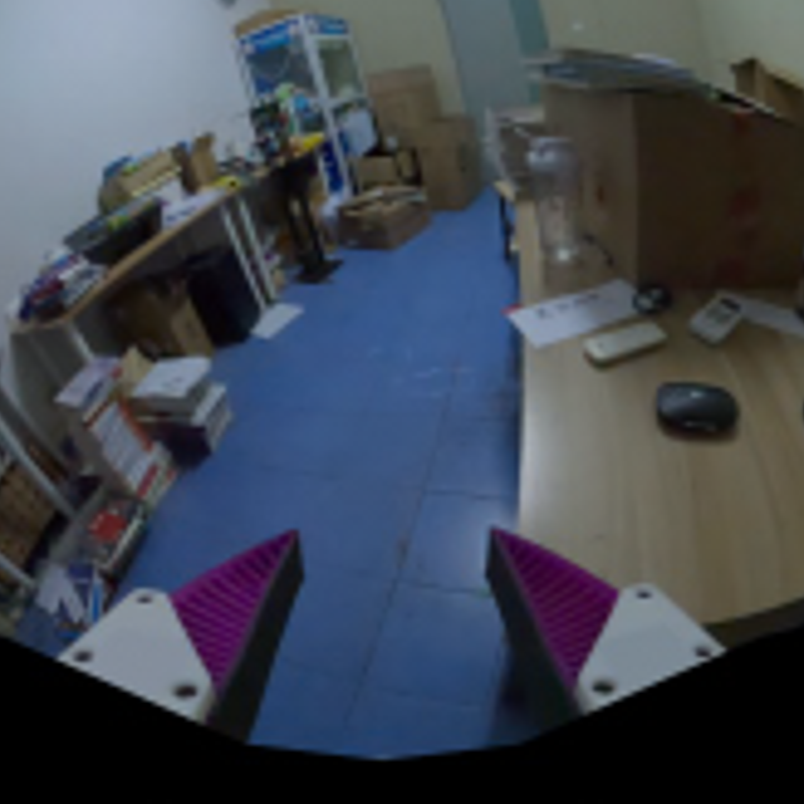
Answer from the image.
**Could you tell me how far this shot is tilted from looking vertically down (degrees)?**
48

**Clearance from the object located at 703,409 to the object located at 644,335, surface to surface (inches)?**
3.2

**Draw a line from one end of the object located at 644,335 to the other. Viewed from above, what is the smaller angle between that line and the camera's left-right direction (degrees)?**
12

